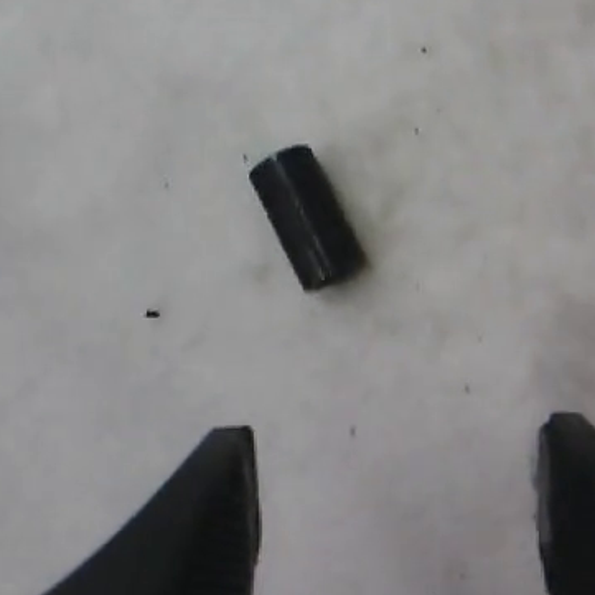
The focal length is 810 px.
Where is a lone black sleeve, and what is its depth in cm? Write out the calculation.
Pixel: (305, 218)
Edge pixels: (275, 153), (340, 283)
Apparent span = sqrt((340 - 275)^2 + (283 - 153)^2) = 145 px
Real span ≈ 4.0 cm
Distance = focal length * real span / apparent span = 810 * 4.0 / 145 = 22.3 cm
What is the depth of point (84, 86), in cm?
26.2
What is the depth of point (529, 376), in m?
0.214
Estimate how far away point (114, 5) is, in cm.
26.1
